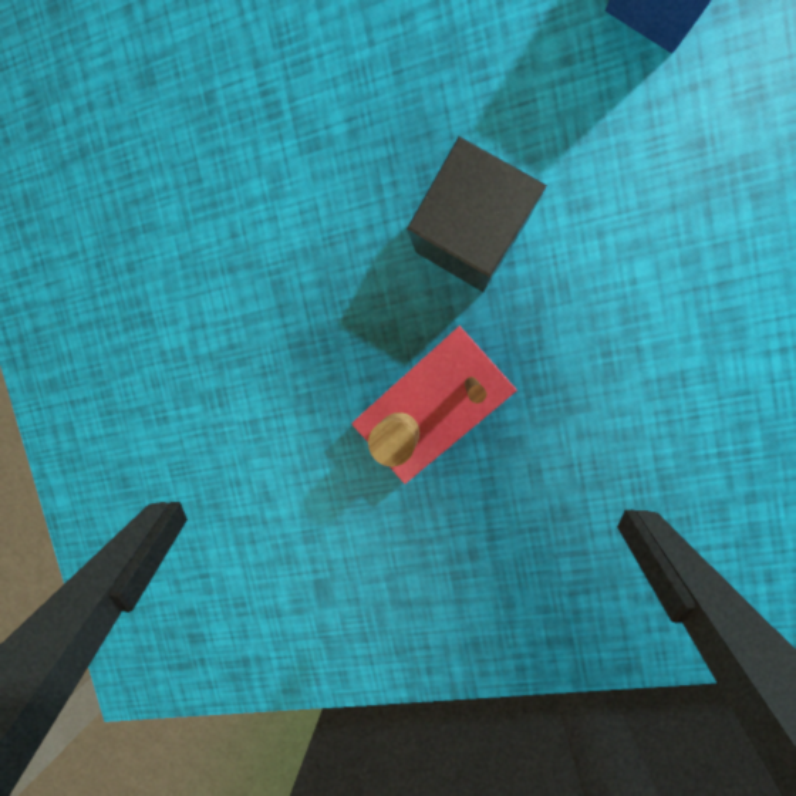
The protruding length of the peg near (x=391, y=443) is 2.3 cm.
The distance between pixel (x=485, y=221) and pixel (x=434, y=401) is 7.8 cm.
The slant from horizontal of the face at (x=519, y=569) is 0°.
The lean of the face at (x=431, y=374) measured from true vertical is 90°.
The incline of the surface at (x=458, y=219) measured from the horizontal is 0°.
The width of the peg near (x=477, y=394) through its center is 0.6 cm.
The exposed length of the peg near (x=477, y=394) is 5.0 cm.
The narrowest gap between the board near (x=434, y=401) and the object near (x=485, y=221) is 2.1 cm.
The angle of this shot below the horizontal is 80°.
